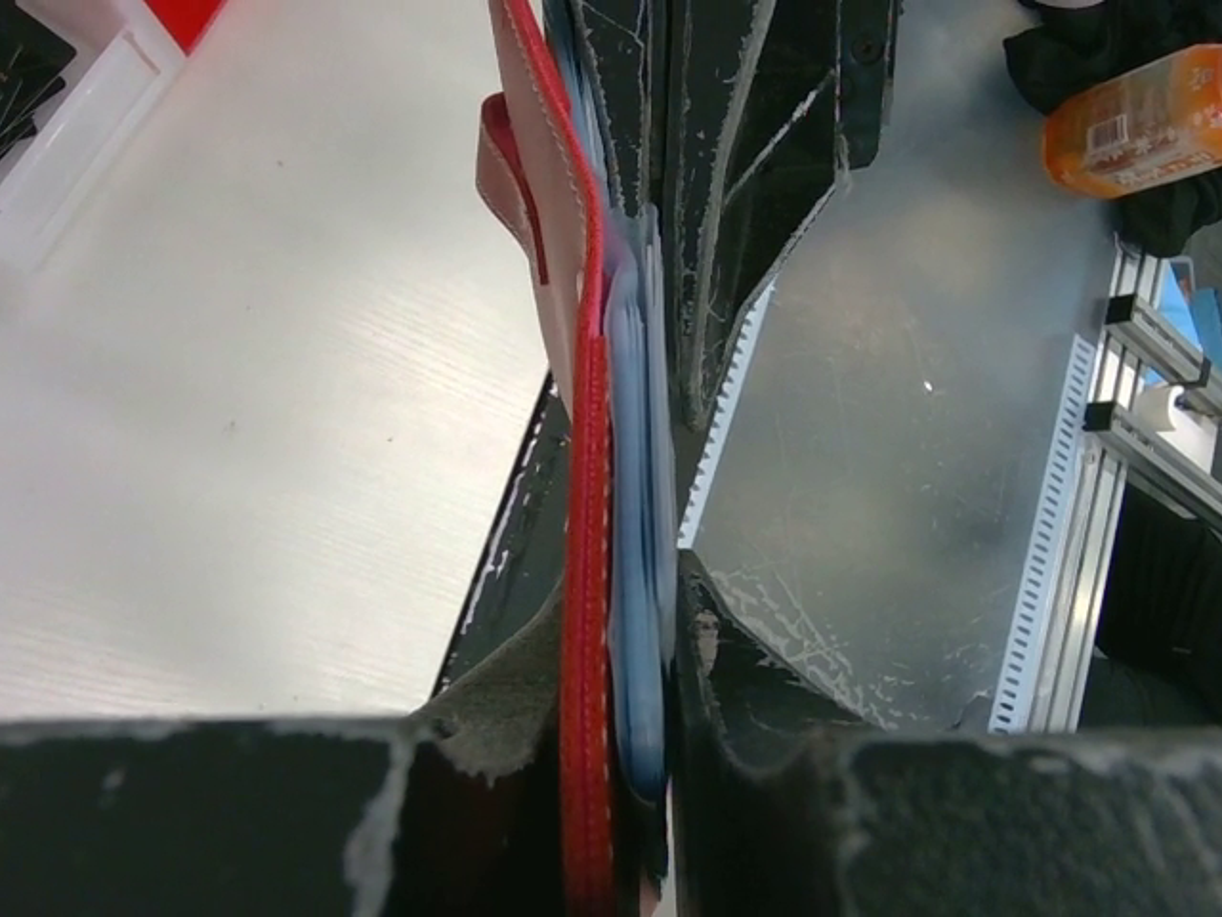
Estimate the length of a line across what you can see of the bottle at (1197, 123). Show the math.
True size ≈ 9.5 cm
Endpoints: (1174, 54), (1212, 168)
Size in pixels = √((1212 - 1174)² + (168 - 54)²) = 120 px
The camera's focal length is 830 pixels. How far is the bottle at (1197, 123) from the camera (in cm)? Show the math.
Depth = focal length × true size / size in pixels = 830 × 9.5 / 120 = 65.7 cm
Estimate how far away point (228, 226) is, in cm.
39.9
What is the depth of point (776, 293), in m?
0.576
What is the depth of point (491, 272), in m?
0.469
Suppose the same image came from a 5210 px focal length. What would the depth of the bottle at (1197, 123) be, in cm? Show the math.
Depth = focal length × true size / size in pixels = 5210 × 9.5 / 120 = 412.5 cm
